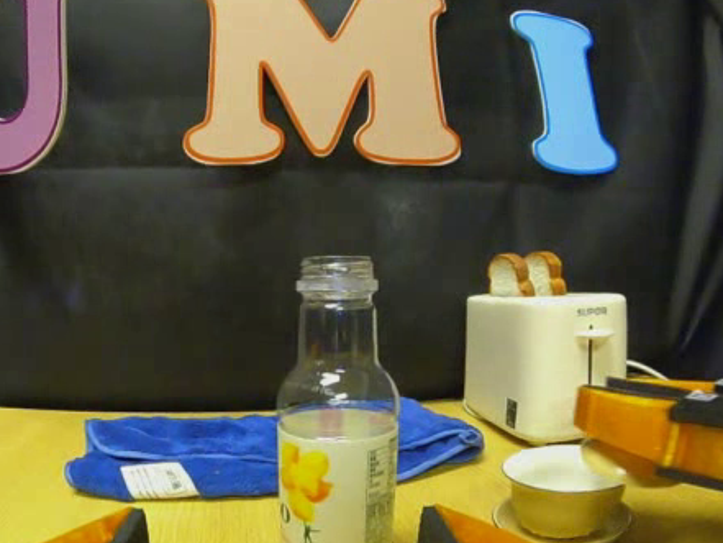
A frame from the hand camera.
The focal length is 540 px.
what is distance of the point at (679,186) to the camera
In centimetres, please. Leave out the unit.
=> 74.5
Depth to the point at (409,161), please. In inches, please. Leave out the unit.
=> 24.8
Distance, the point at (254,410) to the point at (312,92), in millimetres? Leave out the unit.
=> 441
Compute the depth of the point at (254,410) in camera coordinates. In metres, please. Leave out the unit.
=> 0.606
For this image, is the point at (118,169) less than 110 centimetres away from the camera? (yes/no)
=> yes
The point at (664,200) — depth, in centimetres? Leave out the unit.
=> 73.1
